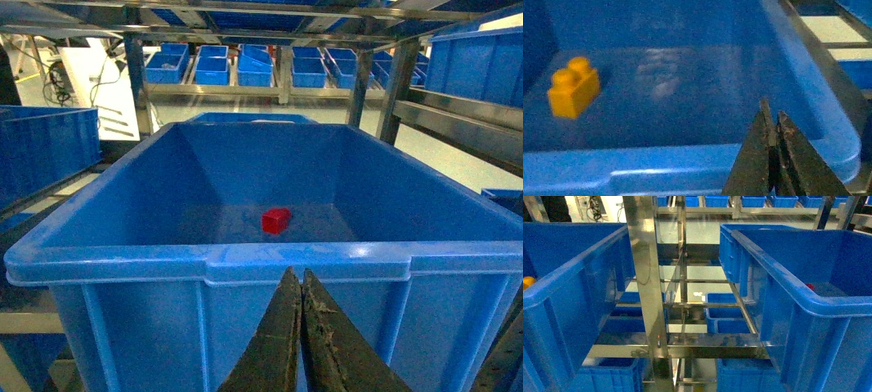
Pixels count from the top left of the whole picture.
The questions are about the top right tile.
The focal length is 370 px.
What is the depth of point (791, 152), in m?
0.081
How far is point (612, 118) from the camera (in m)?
0.476
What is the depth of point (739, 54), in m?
0.525
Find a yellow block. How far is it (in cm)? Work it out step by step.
Location: (572, 87)
Opposite edges: (551, 109), (593, 67)
Size in the image = sqrt((593 - 551)^2 + (109 - 67)^2) = 59 px
True size: about 7.3 cm
Distance from the camera = focal length * true size / size in the image = 370 * 7.3 / 59 = 45.8 cm
